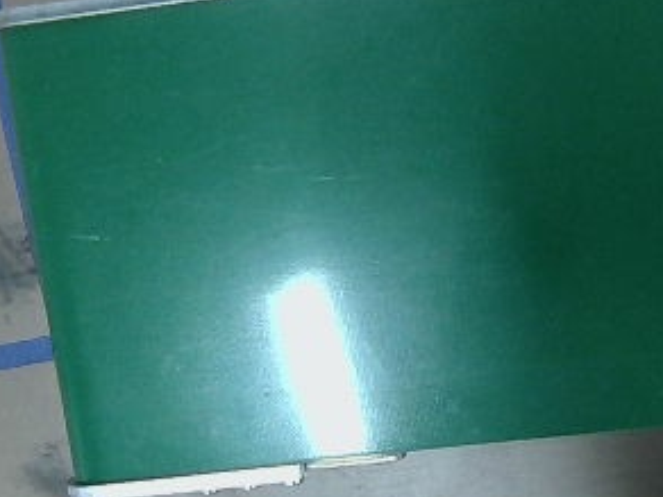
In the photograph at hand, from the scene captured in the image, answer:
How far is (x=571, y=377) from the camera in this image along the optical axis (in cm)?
33.6

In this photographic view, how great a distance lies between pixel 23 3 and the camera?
427 millimetres

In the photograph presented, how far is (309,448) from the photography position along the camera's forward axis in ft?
1.157

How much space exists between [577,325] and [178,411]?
137mm

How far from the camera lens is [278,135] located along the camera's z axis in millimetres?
347

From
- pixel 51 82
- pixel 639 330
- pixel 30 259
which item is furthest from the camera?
pixel 30 259

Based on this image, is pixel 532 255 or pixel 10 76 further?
pixel 10 76

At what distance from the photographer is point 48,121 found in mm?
358

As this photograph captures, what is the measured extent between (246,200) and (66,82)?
0.069m

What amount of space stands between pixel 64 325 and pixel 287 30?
0.123 meters

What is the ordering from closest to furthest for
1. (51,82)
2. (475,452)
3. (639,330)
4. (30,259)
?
(639,330) < (51,82) < (475,452) < (30,259)

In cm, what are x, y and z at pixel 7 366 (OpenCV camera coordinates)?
(-13.0, 4.8, 44.2)

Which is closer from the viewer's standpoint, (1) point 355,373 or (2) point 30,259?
(1) point 355,373

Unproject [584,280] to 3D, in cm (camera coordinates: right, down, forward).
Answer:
(8.2, 1.0, 33.4)

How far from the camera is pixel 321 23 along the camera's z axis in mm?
341

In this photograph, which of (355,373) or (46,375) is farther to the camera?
(46,375)

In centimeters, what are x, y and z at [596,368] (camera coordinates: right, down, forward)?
(8.6, 3.9, 33.5)

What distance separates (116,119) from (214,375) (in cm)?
8.9

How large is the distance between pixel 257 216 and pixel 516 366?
0.322ft

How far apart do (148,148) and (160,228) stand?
26 mm

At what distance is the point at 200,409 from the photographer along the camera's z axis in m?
0.358

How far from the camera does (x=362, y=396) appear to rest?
349mm

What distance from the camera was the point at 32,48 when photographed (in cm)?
35.6
